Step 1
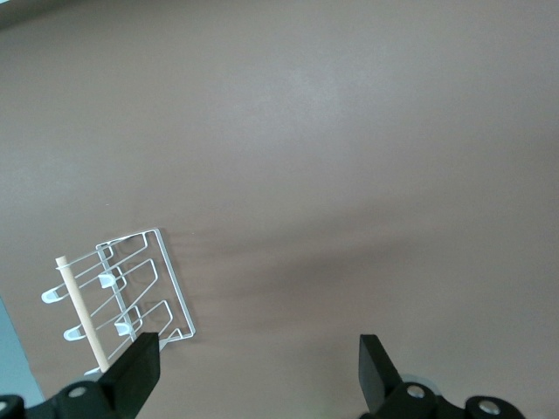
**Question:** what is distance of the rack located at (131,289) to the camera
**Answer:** 66.8 centimetres

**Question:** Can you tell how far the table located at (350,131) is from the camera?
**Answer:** 55.9 centimetres

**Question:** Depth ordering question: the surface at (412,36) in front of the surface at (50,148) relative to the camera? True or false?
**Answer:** true

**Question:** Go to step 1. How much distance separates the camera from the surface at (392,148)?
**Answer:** 55.7 centimetres

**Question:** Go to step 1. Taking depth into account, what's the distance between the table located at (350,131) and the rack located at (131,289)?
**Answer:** 51.2 centimetres

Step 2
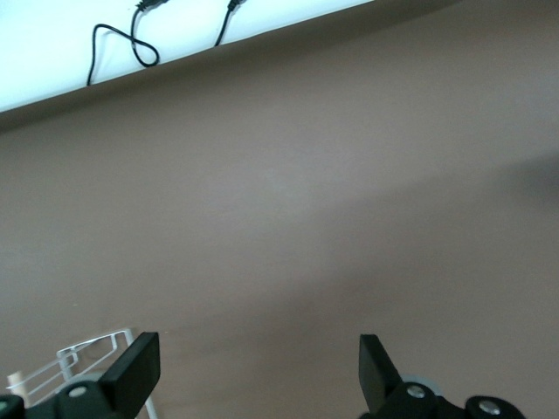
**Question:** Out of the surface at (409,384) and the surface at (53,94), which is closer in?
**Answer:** the surface at (409,384)

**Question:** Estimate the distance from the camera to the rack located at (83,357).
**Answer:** 60.3 centimetres

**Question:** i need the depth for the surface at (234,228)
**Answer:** 59.3 centimetres

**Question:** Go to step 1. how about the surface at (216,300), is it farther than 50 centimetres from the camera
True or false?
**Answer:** true

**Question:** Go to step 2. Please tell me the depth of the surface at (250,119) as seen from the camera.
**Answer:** 59.3 centimetres

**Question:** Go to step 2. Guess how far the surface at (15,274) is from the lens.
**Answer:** 61.2 centimetres

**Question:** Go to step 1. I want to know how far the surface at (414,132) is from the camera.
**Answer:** 54.7 centimetres

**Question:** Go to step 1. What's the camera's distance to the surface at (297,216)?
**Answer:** 60.0 centimetres

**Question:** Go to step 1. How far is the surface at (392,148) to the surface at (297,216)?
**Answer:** 19.7 centimetres

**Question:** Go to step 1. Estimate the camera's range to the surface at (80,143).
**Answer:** 61.8 centimetres

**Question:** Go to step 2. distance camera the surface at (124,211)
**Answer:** 60.3 centimetres

